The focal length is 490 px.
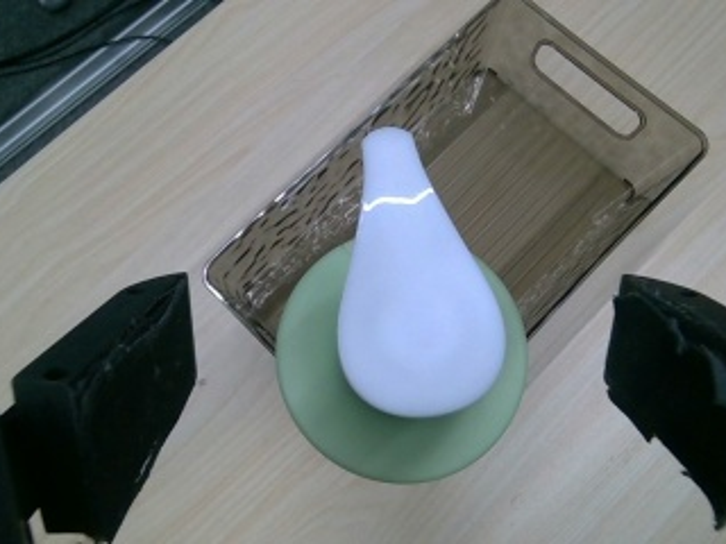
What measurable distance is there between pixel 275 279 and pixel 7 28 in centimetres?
123.5

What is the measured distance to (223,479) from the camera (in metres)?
0.32

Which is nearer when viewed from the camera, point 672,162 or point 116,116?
point 672,162

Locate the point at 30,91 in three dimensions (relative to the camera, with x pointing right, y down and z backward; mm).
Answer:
(-751, -408, -1095)

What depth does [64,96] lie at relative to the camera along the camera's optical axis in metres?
1.09

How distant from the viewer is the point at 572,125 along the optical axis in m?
0.35

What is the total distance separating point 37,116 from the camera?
1.08 metres

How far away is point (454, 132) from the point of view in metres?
0.37

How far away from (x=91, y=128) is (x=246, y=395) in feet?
0.80

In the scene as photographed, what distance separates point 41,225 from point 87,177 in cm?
4.9

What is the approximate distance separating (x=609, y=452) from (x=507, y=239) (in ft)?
0.51

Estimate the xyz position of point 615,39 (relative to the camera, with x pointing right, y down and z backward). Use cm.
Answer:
(19.6, -18.0, -38.1)

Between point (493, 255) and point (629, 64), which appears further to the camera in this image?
point (629, 64)

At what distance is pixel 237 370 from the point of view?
33.9cm

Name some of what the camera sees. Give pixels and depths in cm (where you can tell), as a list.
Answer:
- bottle (420, 332)
- bin (602, 193): 35.5 cm

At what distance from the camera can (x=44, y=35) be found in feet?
3.68

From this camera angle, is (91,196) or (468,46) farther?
(91,196)

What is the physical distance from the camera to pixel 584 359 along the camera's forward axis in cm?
33.2
